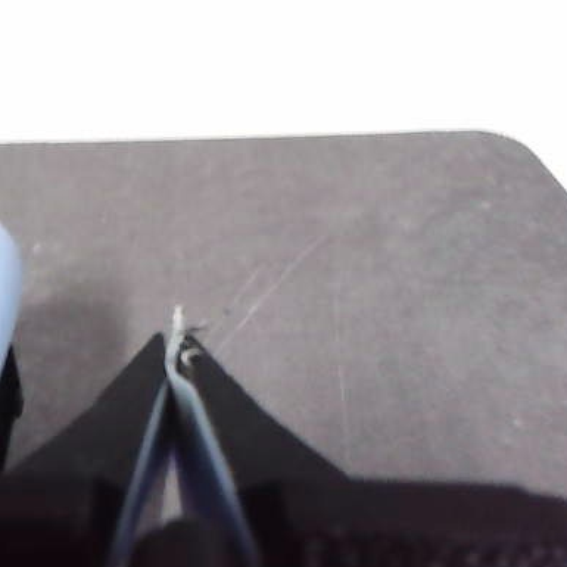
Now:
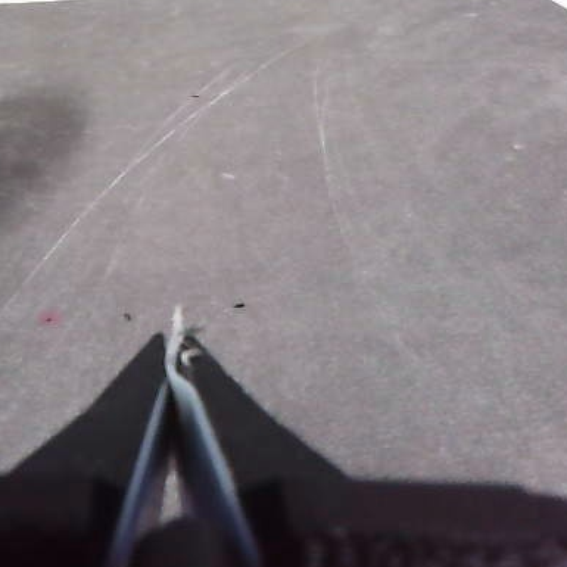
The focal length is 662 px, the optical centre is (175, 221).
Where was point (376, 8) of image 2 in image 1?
[396, 184]
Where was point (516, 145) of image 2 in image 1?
[513, 419]
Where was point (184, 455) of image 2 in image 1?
on the gripper
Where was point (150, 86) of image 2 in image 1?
[185, 291]
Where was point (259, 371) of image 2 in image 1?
out of view
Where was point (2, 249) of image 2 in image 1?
hidden
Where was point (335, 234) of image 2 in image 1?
hidden
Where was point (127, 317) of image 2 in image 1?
out of view
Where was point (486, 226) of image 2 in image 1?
hidden
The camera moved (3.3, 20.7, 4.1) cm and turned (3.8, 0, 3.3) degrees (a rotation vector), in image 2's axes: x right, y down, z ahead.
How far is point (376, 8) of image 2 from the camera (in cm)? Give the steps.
Match in image 1: (396, 184)
Lens distortion: small
Corrected for the turn = (396, 184) rotated by (-3.8, 0, -3.3) degrees = (394, 215)
Disparity in y = 215 − 8 = 207 px
Pixels from centre = 215 − 221 = -6 px
Depth = (focal length × move down − pixels from centre × move ahead) ÷ disparity = (662 × 20.7 − (-6) × 4.1) ÷ 207 = (13703.4 − (-24.6)) ÷ 207 = 13728 ÷ 207 = 66.3 cm
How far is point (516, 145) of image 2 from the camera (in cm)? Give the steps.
Match in image 1: (513, 419)
Lens distortion: small
Corrected for the turn = (513, 419) rotated by (-3.8, 0, -3.3) degrees = (533, 447)
Disparity in y = 447 − 145 = 302 px
Pixels from centre = 447 − 221 = 226 px
Depth = (focal length × move down − pixels from centre × move ahead) ÷ disparity = (662 × 20.7 − 226 × 4.1) ÷ 302 = (13703.4 − 926.6) ÷ 302 = 12776.8 ÷ 302 = 42.3 cm
